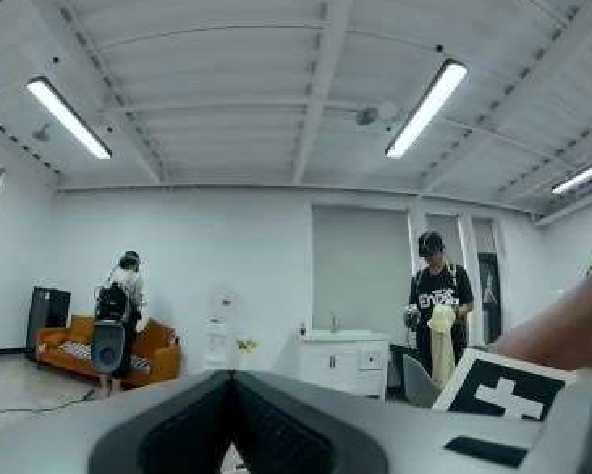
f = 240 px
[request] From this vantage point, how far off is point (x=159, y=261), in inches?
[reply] It's roughly 110.1 in from the lens.
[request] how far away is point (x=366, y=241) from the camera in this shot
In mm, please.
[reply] It's about 3469 mm away.
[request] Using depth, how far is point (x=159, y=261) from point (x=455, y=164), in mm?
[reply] I'd say 3935 mm.
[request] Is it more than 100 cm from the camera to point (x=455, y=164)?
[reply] yes
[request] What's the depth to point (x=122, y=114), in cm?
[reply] Point (x=122, y=114) sits about 187.2 cm away.
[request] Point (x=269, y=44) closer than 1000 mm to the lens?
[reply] no
